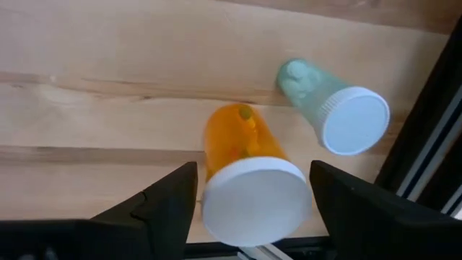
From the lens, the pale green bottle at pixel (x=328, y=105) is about 0.082m away.
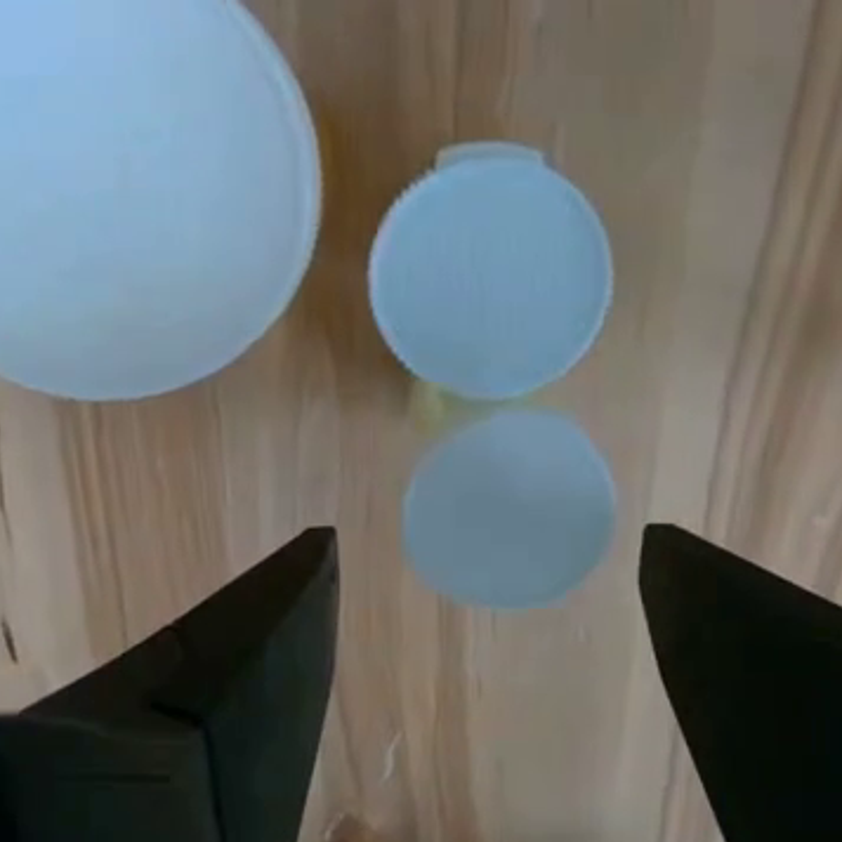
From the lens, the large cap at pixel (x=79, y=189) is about 0.072m away.
